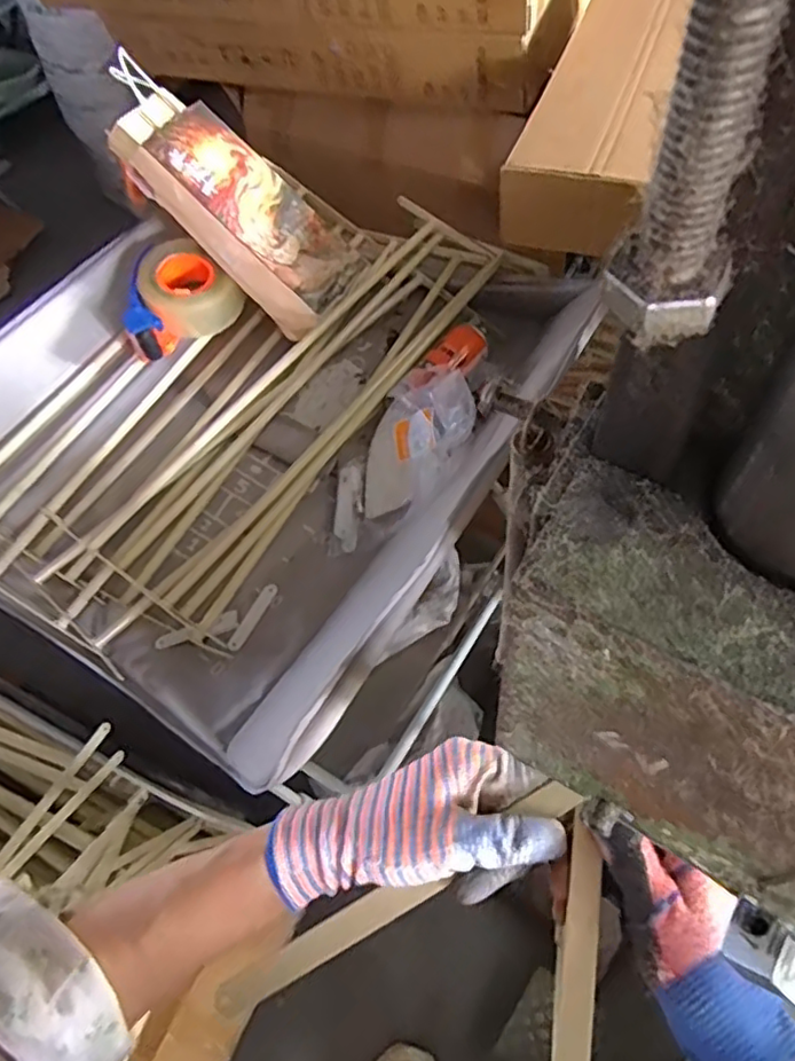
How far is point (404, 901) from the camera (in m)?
0.348
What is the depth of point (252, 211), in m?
0.853
